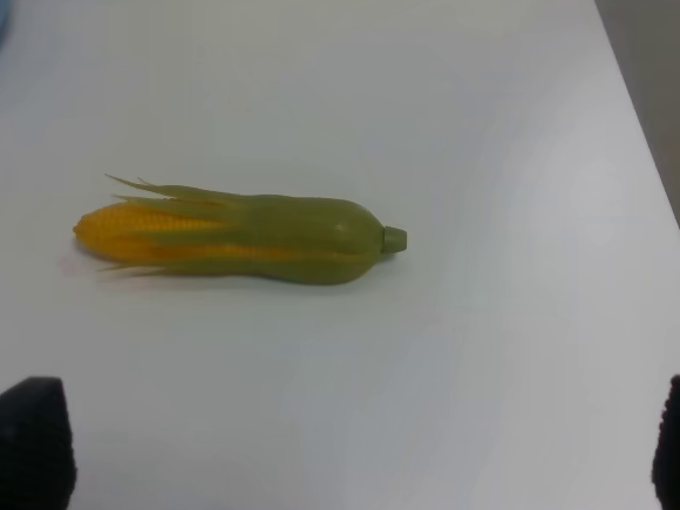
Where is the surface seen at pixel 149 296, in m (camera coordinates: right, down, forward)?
(-0.116, 0.025, 0.438)

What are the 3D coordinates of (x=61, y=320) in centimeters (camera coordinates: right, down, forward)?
(-16.4, 3.9, 42.8)

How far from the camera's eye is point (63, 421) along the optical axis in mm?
118

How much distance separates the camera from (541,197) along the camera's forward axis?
481mm

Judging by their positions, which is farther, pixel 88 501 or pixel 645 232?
pixel 645 232

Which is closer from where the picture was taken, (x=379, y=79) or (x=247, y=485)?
(x=247, y=485)

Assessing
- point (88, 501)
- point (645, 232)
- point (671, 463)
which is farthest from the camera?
point (645, 232)

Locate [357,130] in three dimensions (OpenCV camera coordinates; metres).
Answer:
(0.012, -0.091, 0.519)

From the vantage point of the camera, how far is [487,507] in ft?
1.19

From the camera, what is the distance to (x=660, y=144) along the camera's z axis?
101.8cm

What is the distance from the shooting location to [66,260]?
45.4cm

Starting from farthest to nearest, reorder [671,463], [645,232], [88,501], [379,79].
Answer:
[379,79], [645,232], [88,501], [671,463]

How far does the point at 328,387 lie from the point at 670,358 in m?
0.20

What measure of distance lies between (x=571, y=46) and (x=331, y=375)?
34.6cm

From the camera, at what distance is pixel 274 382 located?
0.40m

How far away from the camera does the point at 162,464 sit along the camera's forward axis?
37.7 centimetres

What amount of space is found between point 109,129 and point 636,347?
0.38 metres

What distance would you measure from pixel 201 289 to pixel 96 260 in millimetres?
70

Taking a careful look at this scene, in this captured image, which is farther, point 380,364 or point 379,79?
point 379,79

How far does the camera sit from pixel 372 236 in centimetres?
42.6

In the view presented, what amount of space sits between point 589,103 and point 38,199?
15.64 inches

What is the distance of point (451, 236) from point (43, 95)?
32.1cm

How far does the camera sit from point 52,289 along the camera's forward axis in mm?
442
